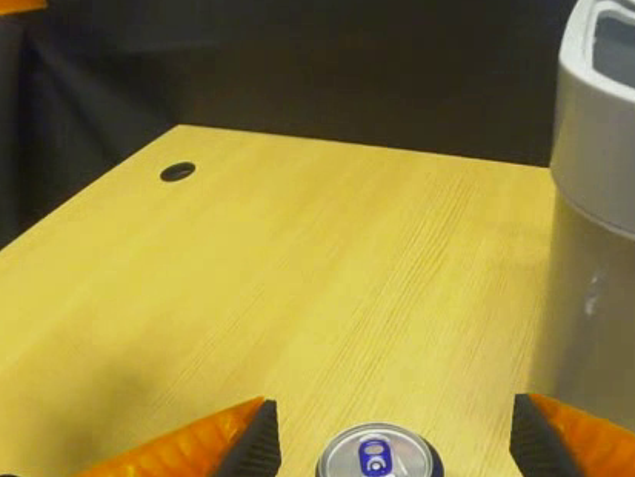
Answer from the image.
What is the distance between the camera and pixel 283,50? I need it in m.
About 0.594m.
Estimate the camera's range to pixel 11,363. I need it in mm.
About 437mm.
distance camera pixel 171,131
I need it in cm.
Approximately 80.2cm.
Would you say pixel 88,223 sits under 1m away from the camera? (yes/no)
yes
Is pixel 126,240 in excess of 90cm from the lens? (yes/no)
no
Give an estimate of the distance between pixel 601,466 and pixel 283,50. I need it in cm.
I get 61.8cm.
